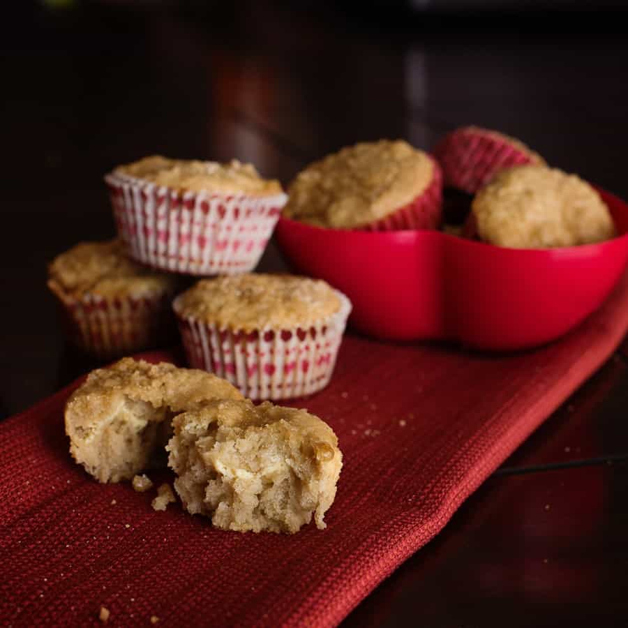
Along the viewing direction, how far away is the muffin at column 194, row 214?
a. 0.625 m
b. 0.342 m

a

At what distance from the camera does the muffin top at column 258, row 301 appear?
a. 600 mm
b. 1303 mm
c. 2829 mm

a

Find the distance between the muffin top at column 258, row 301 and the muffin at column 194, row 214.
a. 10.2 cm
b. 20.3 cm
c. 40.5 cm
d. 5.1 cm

d

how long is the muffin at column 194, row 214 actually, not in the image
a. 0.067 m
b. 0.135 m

a

